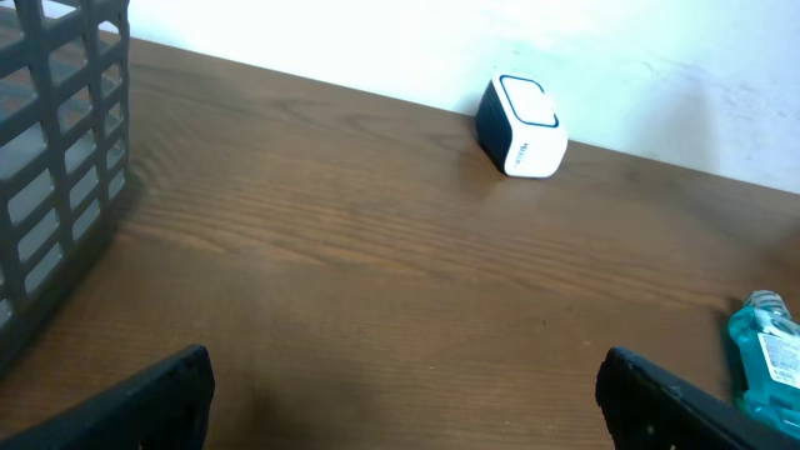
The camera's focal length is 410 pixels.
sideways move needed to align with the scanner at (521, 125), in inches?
5.4 inches right
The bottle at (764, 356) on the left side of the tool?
No
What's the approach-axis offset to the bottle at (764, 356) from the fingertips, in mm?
174 millimetres
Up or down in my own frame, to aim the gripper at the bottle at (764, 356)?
Down
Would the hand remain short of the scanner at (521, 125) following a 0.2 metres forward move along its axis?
Yes
